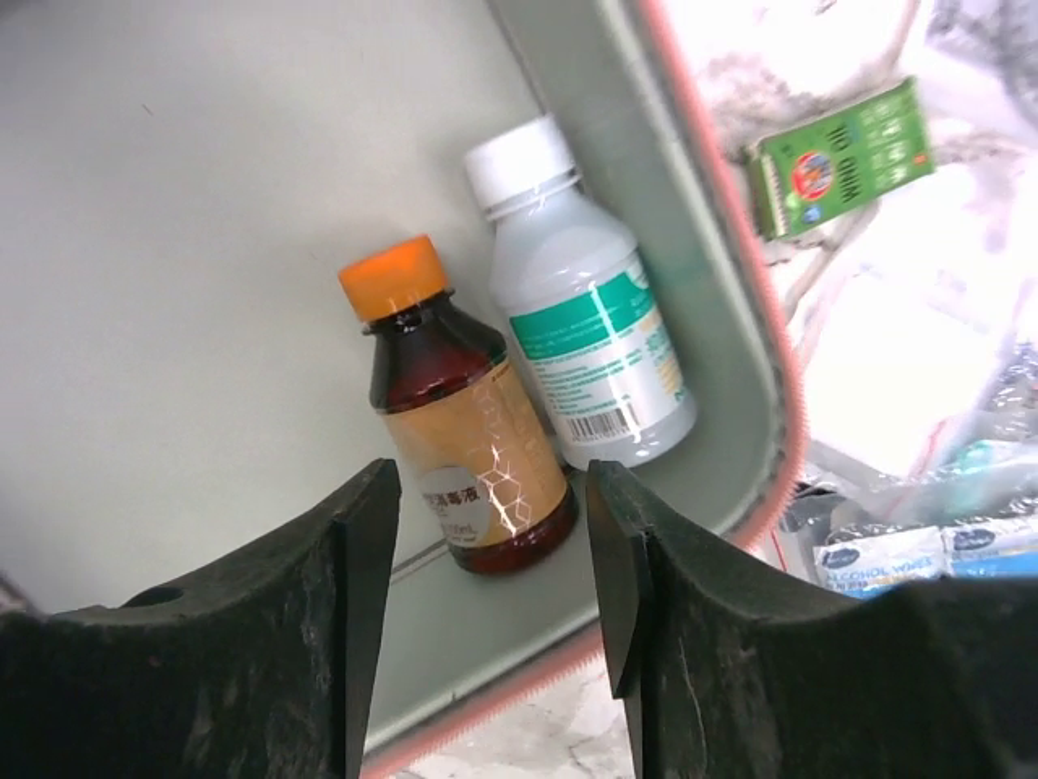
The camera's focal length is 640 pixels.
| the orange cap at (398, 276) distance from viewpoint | 17 cm |
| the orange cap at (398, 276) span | 3 cm |
